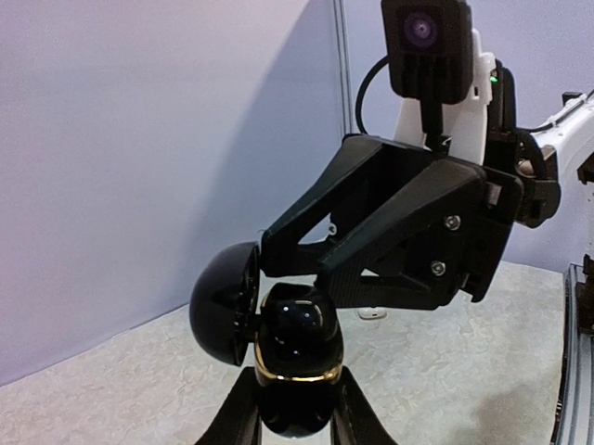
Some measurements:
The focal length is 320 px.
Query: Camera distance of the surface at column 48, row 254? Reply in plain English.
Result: 445 millimetres, roughly.
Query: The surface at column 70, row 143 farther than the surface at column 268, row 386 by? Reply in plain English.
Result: About 384 millimetres.
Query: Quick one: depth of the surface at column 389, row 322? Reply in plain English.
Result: I'd say 548 millimetres.
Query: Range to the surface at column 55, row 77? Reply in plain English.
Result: Looks like 402 millimetres.
